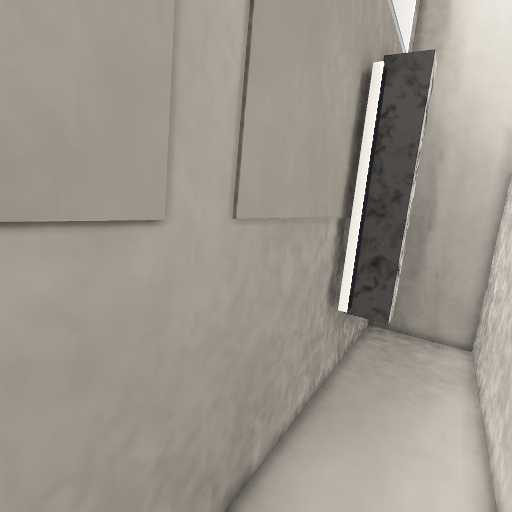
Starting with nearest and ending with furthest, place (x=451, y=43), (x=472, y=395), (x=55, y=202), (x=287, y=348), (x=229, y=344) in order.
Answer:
(x=55, y=202) < (x=229, y=344) < (x=287, y=348) < (x=472, y=395) < (x=451, y=43)

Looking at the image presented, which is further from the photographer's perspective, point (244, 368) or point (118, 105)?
point (244, 368)

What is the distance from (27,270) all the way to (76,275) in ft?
0.095

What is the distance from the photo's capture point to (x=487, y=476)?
558mm

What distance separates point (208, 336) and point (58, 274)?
0.179 metres

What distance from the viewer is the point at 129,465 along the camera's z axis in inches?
10.99

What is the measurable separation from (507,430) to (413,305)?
65.3 cm

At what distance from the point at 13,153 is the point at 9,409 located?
0.465ft

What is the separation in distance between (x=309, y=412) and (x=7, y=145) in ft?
2.243

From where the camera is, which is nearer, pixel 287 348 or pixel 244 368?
pixel 244 368

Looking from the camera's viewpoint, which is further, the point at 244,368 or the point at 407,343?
the point at 407,343

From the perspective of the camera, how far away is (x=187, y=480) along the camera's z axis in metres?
0.359

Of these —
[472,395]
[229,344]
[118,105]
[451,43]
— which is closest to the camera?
[118,105]

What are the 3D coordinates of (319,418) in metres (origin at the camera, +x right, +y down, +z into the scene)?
(0.128, 0.327, 0.667)

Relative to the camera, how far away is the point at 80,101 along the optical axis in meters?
0.189

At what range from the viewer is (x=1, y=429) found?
18.7 centimetres

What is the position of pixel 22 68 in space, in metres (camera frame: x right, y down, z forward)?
(-0.114, -0.092, 0.162)

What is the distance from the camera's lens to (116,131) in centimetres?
21.1

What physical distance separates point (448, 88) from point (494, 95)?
0.127 meters

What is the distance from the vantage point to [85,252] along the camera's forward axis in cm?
21.2

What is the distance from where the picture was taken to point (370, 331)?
1.166 meters

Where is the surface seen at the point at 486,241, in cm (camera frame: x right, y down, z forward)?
(71.2, -4.5, 102.3)

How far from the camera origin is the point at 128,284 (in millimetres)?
246
